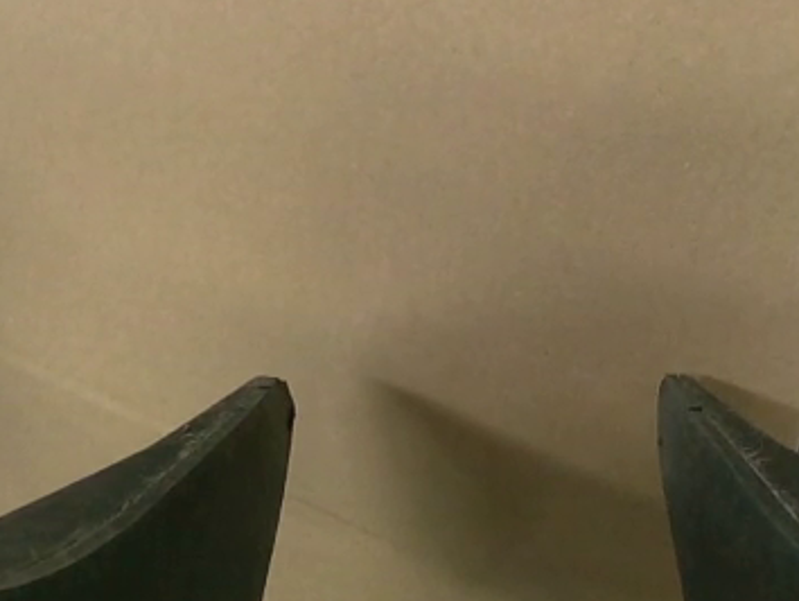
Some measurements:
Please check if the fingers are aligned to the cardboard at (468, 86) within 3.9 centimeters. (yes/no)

Yes.

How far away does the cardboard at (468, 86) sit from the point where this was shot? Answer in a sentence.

The z-distance from the camera to the cardboard at (468, 86) is 15.7 centimeters.

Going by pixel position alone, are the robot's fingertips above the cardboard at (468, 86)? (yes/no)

No.

